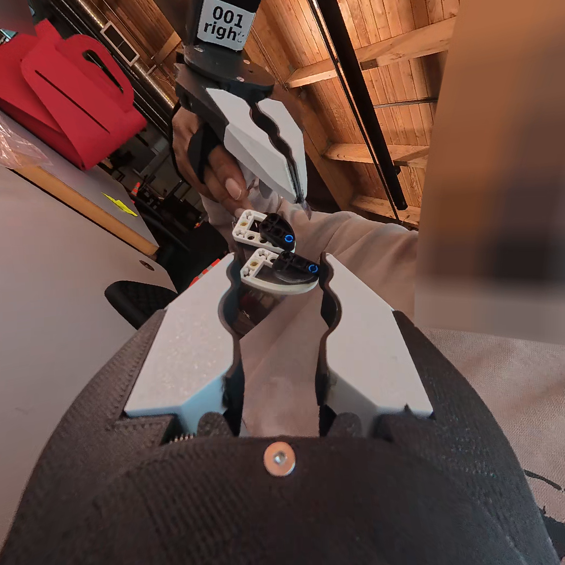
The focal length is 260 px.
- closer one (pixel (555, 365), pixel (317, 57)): Pixel (555, 365).
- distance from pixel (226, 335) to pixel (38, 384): 17 centimeters.
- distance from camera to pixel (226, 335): 8 centimeters.
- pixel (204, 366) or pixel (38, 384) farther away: Pixel (38, 384).
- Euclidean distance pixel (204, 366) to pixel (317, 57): 435 centimeters.
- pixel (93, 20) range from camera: 487 centimeters.
